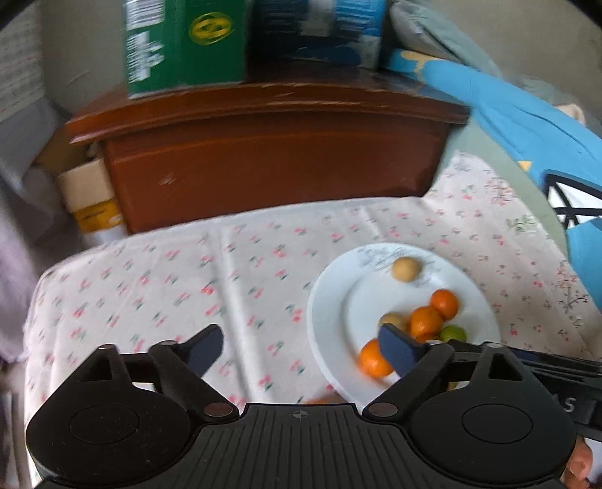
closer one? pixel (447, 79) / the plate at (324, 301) The closer one is the plate at (324, 301).
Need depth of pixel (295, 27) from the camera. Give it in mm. Roughly 371 millimetres from the viewpoint.
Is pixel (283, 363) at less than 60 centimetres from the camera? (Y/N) Y
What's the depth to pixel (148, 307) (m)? Roughly 0.248 metres from the viewpoint.
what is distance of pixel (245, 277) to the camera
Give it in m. Roughly 0.284 metres.
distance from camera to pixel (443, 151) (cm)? Pixel (443, 151) sits about 37.1 centimetres away.
